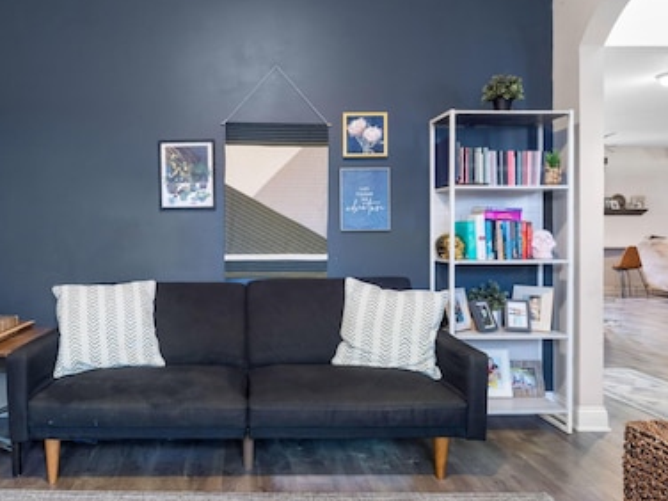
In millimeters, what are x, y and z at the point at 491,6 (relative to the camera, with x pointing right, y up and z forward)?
(916, 1466, 3693)

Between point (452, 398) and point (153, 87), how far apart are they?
237 cm

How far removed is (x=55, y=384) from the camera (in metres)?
2.53

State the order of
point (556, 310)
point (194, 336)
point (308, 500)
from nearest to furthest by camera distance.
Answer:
point (308, 500) < point (194, 336) < point (556, 310)

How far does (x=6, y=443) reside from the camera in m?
2.73

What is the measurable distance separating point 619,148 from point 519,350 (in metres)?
9.33

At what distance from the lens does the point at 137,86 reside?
337 cm

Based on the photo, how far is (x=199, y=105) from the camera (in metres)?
3.43

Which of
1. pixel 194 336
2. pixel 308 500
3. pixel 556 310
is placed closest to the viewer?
pixel 308 500

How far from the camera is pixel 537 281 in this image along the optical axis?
379 cm

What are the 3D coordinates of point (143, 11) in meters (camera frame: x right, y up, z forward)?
(-1.14, 1.43, 3.36)

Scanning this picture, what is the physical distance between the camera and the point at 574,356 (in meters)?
3.58

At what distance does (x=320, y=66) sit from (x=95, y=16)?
4.55ft

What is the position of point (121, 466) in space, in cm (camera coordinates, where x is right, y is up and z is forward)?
(-102, -103, 269)

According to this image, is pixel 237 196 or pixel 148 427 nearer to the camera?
pixel 148 427

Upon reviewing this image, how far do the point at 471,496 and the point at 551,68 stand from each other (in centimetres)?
255

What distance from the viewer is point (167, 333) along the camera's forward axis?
9.95 ft

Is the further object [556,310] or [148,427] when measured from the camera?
[556,310]

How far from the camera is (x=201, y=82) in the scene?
3.43 m

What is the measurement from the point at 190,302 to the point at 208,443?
0.74 metres

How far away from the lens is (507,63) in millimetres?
3729

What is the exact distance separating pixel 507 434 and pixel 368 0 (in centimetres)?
261
